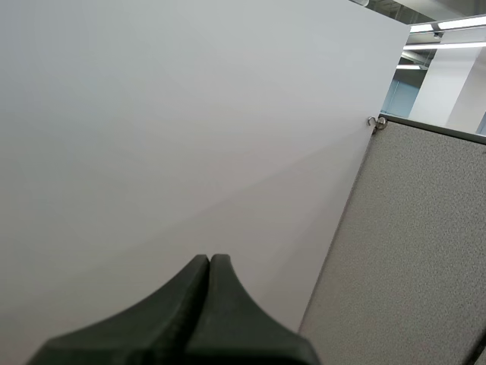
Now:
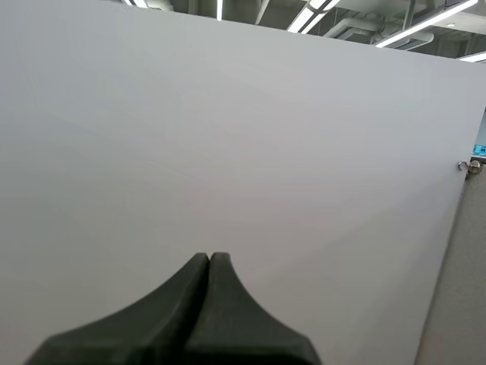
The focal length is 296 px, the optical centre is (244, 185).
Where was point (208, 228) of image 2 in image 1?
[118, 164]
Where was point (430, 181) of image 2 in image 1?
[343, 133]
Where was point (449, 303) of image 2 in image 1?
[344, 243]
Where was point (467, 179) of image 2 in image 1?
[373, 134]
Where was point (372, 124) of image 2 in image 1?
[297, 69]
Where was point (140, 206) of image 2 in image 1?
[32, 134]
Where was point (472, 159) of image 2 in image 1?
[380, 115]
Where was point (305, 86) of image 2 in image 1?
[233, 15]
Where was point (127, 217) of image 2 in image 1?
[14, 145]
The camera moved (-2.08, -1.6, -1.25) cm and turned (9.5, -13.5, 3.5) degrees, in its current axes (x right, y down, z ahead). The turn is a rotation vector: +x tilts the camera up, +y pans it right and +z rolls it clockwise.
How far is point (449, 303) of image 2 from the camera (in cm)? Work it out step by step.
Same point in image 1: (344, 243)
Lens distortion: small
Without the rotation = (344, 243) rotated by (-9.5, 13.5, -3.5) degrees = (444, 297)
Disparity in y = 297 − 303 = -6 px, too small to triangulate
Depth ≈ 48.4 cm
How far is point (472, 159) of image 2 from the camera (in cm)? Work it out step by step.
Same point in image 1: (380, 115)
Lens distortion: small
Without the rotation = (380, 115) rotated by (-9.5, 13.5, -3.5) degrees = (467, 148)
Disparity in y = 148 − 159 = -11 px
Pixels from centre = 148 − 185 = -37 px
Depth = (focal length × move down − pixels from centre × move ahead) / disparity = (296 × (-1.6) − (-37) × (-1.25)) / (-11) = (-473.6 − 46.25) / (-11) = -519.85 / (-11) = 47.3 cm
